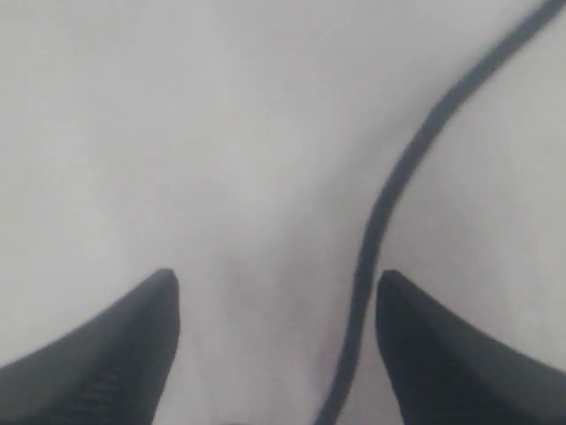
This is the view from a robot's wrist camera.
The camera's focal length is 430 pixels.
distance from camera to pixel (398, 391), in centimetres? Approximately 10.3 centimetres.
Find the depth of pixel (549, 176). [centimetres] Around 16.4 centimetres.
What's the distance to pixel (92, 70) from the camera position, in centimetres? 19.3 centimetres or so.
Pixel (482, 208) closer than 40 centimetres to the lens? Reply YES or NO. YES
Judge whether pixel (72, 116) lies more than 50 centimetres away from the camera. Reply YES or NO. NO
